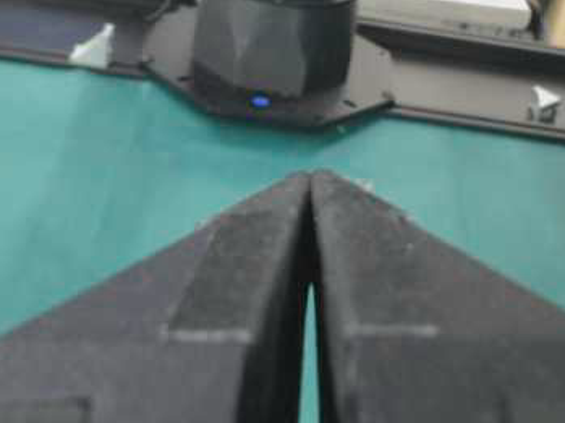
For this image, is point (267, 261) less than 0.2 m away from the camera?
yes
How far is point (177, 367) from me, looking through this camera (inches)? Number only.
3.4
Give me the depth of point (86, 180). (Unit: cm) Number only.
62.8
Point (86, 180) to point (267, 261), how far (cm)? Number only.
52.7
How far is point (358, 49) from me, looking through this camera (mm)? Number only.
770
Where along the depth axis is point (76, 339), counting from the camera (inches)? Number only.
3.6
